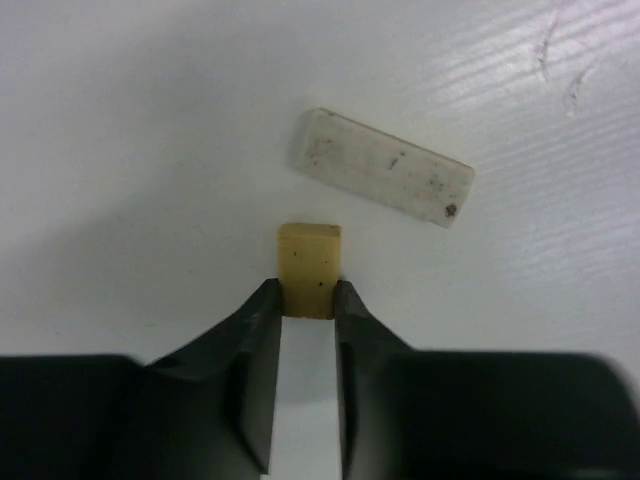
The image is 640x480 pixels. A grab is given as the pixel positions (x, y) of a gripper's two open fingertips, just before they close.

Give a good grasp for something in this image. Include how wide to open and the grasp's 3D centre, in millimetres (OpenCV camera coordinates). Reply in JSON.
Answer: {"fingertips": [[360, 223], [412, 100]], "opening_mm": 43, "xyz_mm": [20, -26, 128]}

